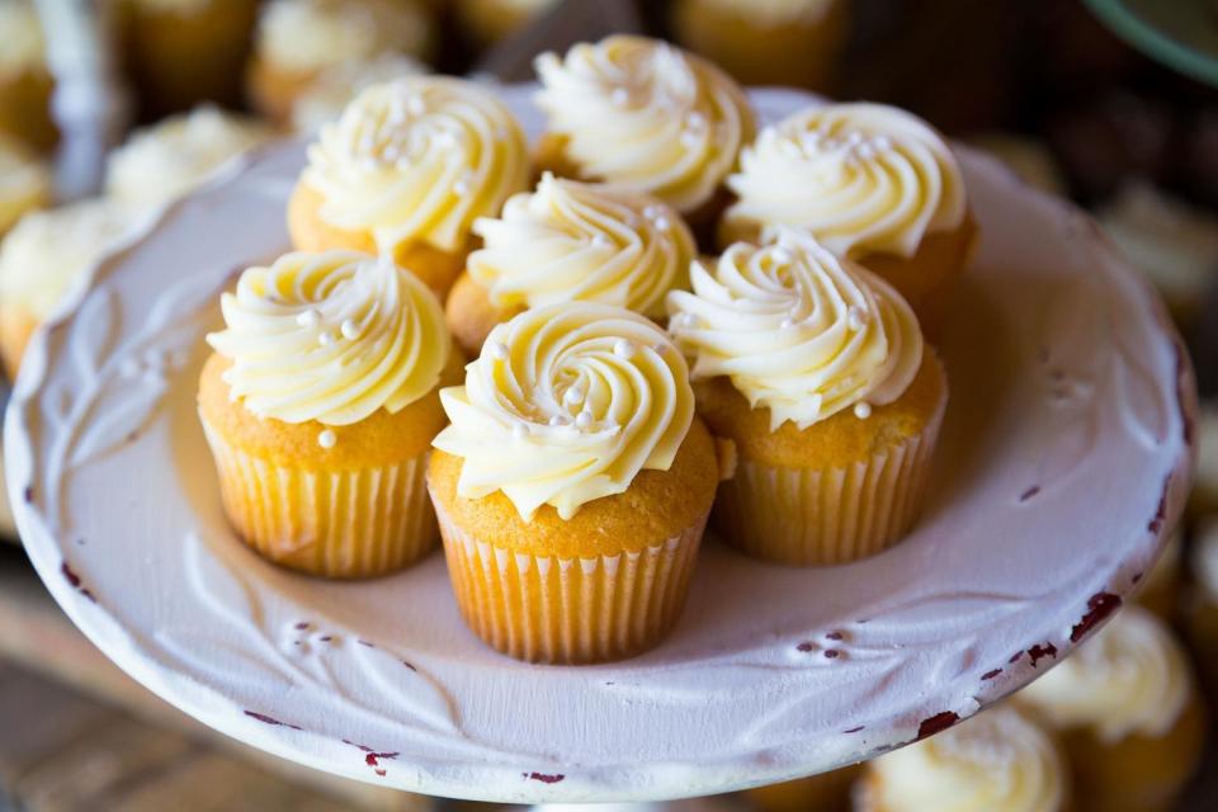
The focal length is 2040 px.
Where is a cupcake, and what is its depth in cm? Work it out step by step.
Location: (572, 485)
Edge pixels: (565, 662), (582, 302)
Apparent span = √((582 − 565)² + (662 − 302)²) = 360 px
Physical span ≈ 8.2 cm
Distance from the camera = focal length × physical span / apparent span = 2040 × 8.2 / 360 = 46.5 cm
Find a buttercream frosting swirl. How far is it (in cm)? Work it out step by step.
Location: (567, 409)
Edge pixels: (435, 447), (684, 363)
Apparent span = √((684 − 435)² + (447 − 363)²) = 263 px
Physical span ≈ 5.9 cm
Distance from the camera = focal length × physical span / apparent span = 2040 × 5.9 / 263 = 45.8 cm
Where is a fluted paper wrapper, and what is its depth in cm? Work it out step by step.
Location: (569, 596)
Edge pixels: (454, 591), (683, 599)
Apparent span = √((683 − 454)² + (599 − 591)²) = 229 px
Physical span ≈ 5.3 cm
Distance from the camera = focal length × physical span / apparent span = 2040 × 5.3 / 229 = 47.2 cm
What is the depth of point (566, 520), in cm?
45.9
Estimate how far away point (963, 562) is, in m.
0.49
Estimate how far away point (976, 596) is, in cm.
47.0
